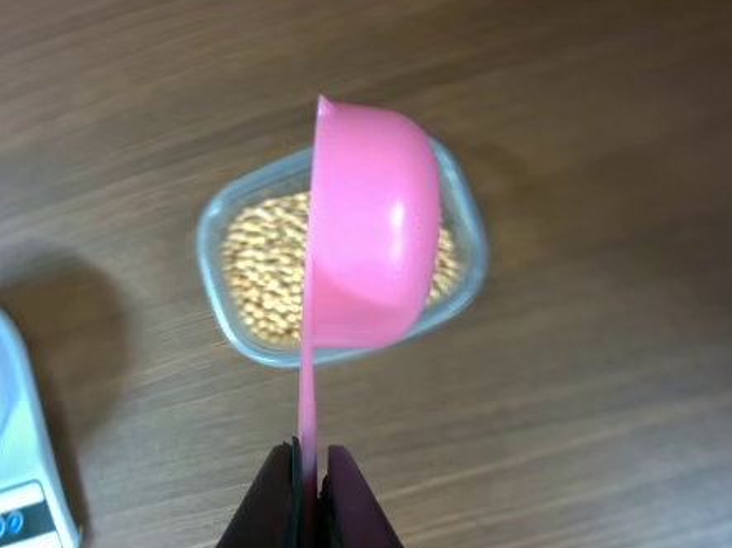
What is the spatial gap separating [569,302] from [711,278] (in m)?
0.093

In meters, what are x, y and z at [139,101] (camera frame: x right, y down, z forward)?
(-0.174, -0.133, 0.395)

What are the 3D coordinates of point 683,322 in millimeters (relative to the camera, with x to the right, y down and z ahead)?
(208, 32, 374)

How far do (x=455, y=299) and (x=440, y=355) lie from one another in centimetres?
7.6

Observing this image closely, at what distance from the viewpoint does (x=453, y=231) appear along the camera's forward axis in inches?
12.92

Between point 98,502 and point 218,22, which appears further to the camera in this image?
point 218,22

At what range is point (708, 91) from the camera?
390 mm

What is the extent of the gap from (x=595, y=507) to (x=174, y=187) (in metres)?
0.365

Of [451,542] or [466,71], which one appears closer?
[451,542]

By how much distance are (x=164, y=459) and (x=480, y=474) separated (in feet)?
0.717

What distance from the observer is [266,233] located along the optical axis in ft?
1.074

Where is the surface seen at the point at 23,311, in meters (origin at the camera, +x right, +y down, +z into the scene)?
(-0.258, 0.028, 0.379)

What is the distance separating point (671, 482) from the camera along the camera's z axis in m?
0.364

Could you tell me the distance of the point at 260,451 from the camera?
368mm

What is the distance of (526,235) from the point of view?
1.250 feet

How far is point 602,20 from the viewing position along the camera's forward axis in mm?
397

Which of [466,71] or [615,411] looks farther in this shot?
[466,71]

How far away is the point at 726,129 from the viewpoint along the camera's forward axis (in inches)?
15.25

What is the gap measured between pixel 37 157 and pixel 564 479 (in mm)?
448

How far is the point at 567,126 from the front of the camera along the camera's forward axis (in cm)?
38.9

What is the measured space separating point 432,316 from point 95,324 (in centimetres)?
24.7
